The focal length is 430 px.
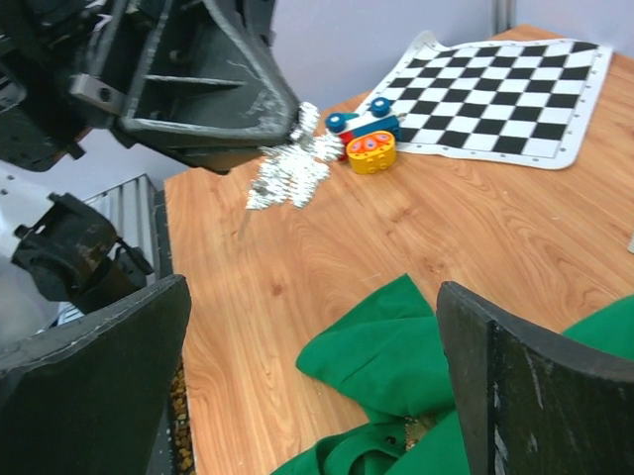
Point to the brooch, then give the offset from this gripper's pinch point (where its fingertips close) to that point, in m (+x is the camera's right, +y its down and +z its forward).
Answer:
[294, 163], offset (-0.006, -0.043, -0.002)

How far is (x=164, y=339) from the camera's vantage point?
0.13 meters

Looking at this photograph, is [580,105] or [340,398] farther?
[580,105]

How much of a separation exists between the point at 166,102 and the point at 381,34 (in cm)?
65.9

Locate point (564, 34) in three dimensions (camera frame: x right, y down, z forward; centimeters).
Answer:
(41.4, -34.1, 69.1)

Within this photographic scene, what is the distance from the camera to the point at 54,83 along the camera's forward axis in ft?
0.89

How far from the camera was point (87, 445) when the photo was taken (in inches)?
3.48

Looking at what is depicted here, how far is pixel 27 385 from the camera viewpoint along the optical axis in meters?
0.07

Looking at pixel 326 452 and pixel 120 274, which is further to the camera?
pixel 120 274

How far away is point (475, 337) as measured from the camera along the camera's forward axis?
105 mm

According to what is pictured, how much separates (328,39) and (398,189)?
0.34 m

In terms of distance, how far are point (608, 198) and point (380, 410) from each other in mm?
329

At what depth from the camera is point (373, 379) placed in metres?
0.30

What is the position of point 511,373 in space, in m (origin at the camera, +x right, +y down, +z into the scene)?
(0.039, 0.028, 0.084)

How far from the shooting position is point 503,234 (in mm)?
436

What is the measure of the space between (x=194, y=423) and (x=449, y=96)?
22.35 inches

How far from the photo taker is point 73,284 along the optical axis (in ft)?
1.40

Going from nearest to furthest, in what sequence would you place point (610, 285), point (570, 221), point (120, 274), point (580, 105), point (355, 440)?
point (355, 440) < point (610, 285) < point (570, 221) < point (120, 274) < point (580, 105)
